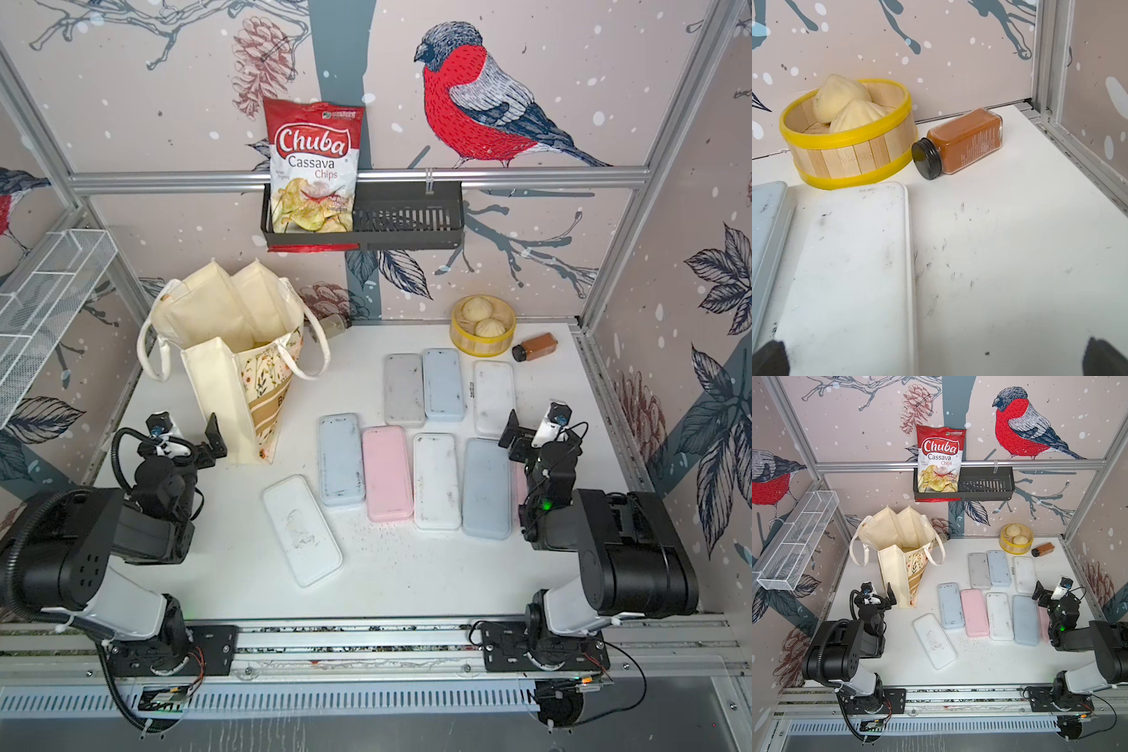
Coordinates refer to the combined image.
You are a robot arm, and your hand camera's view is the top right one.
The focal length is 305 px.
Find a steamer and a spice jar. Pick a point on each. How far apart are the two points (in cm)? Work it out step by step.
Steamer: at (851, 159), depth ≈ 33.6 cm
Spice jar: at (962, 139), depth ≈ 33.7 cm
Offset across the image ≈ 12.4 cm
Depth offset = 33.7 - 33.6 = 0.1 cm
Straight-line distance = √(offset across the image² + depth offset²) = √(12.4² + 0.1²) = 12.4 cm
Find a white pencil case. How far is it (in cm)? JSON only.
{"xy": [851, 291], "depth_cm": 21.2}
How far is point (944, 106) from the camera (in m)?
0.502
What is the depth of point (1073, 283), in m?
0.231
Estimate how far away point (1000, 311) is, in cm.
22.0
